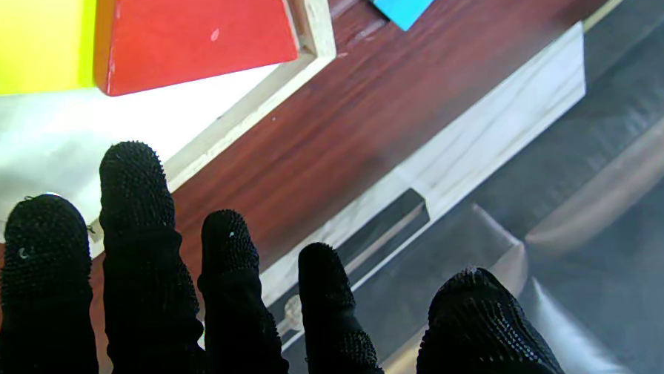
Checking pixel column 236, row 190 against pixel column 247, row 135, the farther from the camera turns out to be pixel column 236, row 190.
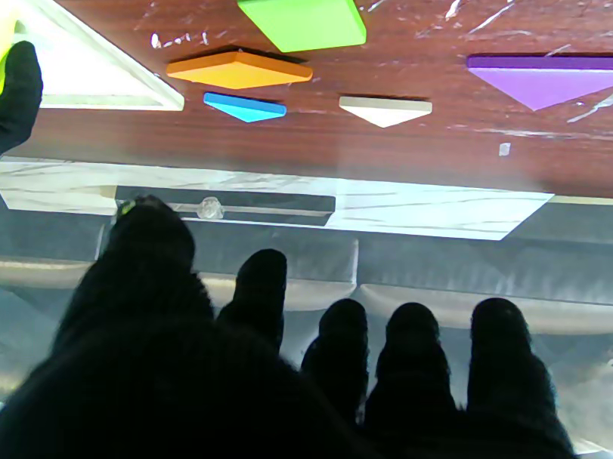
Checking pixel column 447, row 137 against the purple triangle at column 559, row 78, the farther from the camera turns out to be pixel column 447, row 137.
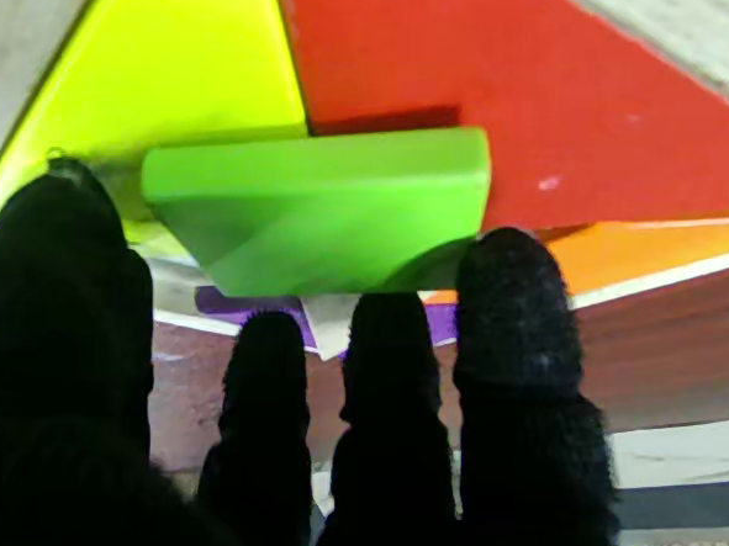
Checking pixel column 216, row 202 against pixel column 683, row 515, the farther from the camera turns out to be pixel column 683, row 515.
